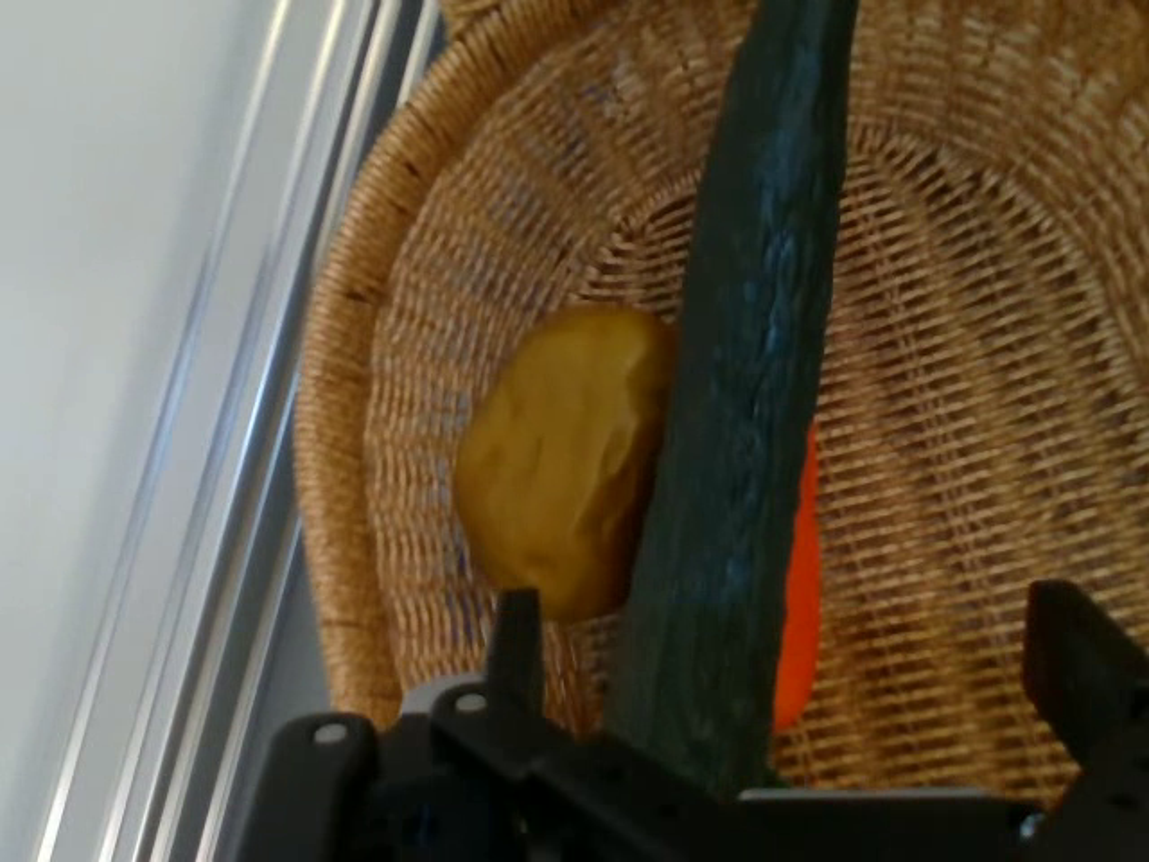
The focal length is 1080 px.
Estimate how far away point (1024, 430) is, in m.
0.300
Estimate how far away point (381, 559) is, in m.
0.319
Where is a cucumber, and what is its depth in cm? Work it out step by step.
Pixel: (701, 638)
Edges: (675, 383), (813, 402)
Size in pixels = √((813 − 675)² + (402 − 383)²) = 139 px
True size ≈ 3.4 cm
Distance = focal length × true size / size in pixels = 1080 × 3.4 / 139 = 26.4 cm
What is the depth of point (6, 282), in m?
0.436
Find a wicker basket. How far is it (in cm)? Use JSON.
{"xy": [528, 187], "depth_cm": 34.6}
